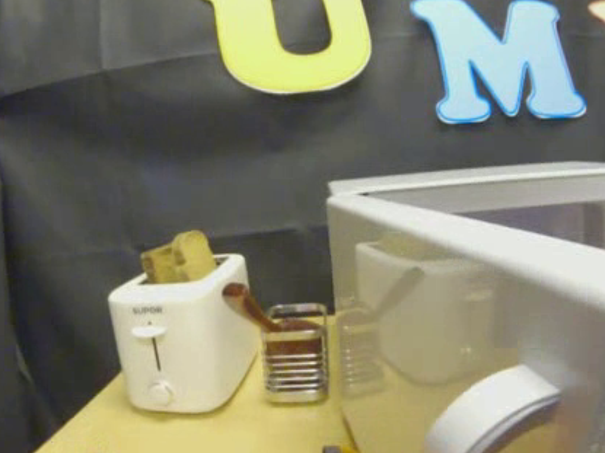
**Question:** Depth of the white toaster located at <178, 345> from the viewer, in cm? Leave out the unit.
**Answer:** 47.5

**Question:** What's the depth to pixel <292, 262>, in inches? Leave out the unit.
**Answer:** 34.5

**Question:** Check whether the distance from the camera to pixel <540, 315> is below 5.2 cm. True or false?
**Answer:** false

